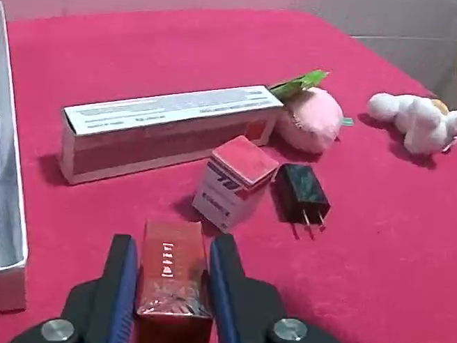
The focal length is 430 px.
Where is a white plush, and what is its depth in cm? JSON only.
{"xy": [420, 119], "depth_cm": 38.6}
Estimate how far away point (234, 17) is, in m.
0.60
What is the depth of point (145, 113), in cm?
28.4
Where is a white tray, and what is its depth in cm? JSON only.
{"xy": [10, 155], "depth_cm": 24.6}
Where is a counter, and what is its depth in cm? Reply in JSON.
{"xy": [420, 293], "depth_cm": 26.0}
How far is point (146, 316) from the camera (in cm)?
9.9
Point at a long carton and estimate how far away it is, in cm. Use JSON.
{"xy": [169, 134], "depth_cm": 29.3}
